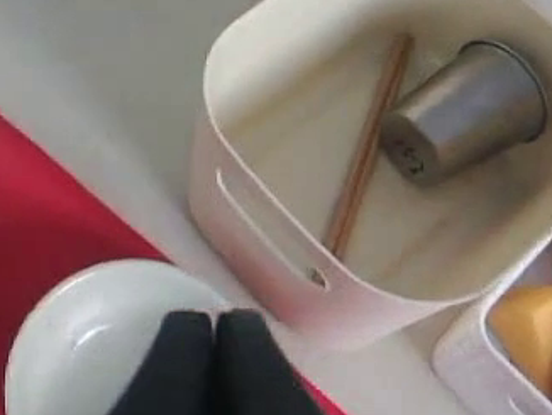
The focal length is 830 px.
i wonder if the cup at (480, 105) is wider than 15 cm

No

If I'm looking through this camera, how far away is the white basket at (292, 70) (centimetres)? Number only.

53.0

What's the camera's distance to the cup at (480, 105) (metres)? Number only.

0.525

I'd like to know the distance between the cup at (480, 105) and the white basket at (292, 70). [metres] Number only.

0.119

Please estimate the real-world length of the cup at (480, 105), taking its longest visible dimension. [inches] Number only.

4.1

